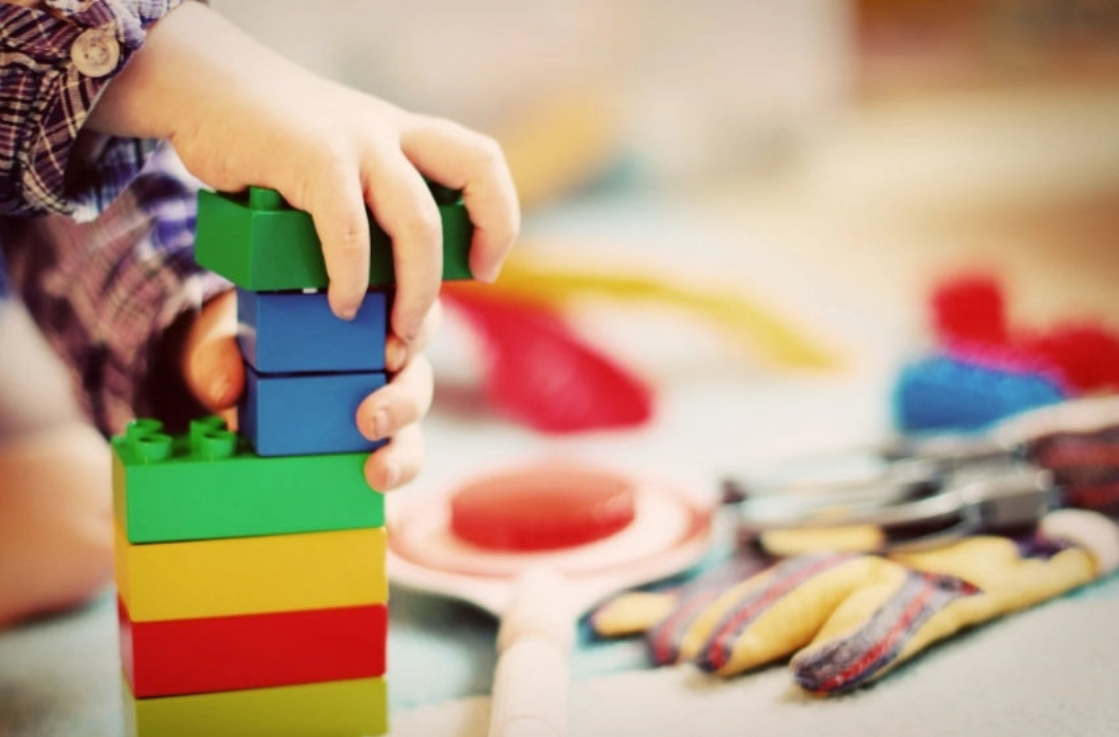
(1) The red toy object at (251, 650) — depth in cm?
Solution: Approx. 47.2 cm
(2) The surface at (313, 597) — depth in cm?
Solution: Approx. 47.5 cm
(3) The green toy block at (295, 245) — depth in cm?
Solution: Approx. 45.6 cm
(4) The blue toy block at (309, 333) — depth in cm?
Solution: Approx. 46.5 cm
